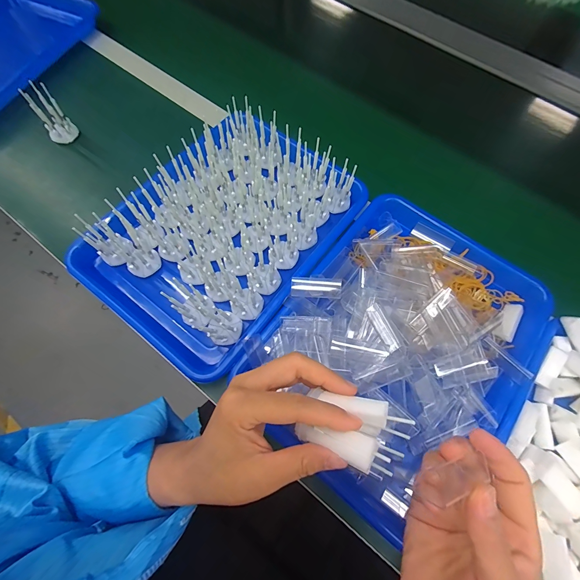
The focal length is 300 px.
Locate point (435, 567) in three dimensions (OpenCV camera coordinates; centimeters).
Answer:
(9.1, 17.4, 18.6)

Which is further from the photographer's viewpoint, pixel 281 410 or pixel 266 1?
pixel 266 1

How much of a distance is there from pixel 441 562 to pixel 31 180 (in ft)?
2.021

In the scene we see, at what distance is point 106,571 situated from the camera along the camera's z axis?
0.592ft

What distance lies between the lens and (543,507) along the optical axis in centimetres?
27.8

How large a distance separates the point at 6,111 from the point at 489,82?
62.78 inches

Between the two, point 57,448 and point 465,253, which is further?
point 465,253

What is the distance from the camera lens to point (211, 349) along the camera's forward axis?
1.125 feet

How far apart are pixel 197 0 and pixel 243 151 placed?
1189mm

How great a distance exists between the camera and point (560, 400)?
332 millimetres

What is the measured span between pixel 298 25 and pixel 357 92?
0.358 metres

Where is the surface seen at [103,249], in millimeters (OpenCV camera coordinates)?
(-227, -49, 360)

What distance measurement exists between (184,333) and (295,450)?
0.214 meters

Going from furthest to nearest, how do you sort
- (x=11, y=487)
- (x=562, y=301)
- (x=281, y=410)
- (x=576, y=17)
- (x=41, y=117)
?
(x=562, y=301), (x=576, y=17), (x=41, y=117), (x=11, y=487), (x=281, y=410)

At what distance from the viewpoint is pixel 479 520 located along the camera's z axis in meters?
0.160

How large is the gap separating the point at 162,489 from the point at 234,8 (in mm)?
1575

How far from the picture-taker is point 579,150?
1.483 m

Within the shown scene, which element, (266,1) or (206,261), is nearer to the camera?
(206,261)

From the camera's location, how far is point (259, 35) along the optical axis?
1260mm

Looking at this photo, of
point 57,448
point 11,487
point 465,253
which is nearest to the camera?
point 11,487

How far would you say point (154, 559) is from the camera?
18.6 cm

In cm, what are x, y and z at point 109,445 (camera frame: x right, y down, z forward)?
(-15.4, 13.2, 25.1)

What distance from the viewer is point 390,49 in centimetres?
122.0
